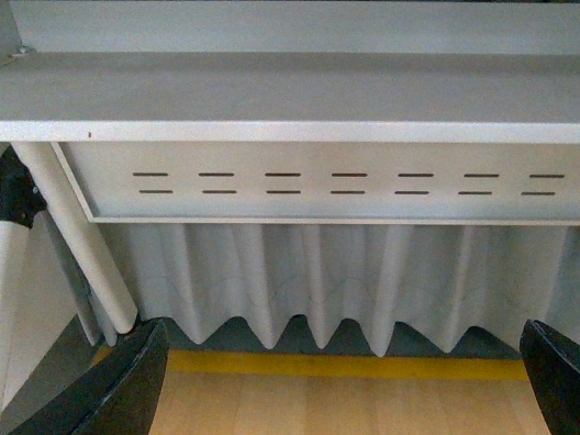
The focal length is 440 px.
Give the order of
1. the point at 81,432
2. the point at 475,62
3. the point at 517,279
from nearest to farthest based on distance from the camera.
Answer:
the point at 81,432 → the point at 475,62 → the point at 517,279

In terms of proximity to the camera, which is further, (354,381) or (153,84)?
(354,381)

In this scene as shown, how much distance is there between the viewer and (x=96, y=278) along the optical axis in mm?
621

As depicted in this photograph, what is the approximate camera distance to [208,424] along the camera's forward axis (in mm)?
714

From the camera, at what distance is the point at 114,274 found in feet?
2.107

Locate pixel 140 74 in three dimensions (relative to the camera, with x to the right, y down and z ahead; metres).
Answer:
(-0.170, -0.162, 0.504)

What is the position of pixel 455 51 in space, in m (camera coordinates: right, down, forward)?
(0.216, -0.217, 0.572)

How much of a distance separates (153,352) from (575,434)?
0.275 feet

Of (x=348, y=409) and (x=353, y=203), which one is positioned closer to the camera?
(x=353, y=203)

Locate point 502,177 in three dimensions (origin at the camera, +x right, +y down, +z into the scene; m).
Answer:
(0.267, -0.050, 0.545)

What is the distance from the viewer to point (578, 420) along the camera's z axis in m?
0.078

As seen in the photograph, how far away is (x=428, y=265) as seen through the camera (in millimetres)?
735

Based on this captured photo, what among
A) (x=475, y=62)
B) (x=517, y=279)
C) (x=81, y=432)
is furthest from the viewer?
(x=517, y=279)

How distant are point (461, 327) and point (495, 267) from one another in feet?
0.417

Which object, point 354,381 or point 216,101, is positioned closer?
point 216,101

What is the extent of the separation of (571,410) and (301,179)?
479 mm

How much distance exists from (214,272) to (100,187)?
27.5cm

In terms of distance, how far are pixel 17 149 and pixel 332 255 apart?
444 mm

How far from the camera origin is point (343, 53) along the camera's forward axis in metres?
0.572

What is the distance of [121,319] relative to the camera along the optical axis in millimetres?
666

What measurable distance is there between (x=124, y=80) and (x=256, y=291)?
1.242ft

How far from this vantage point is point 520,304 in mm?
687

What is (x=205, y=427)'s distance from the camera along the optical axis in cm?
70.8
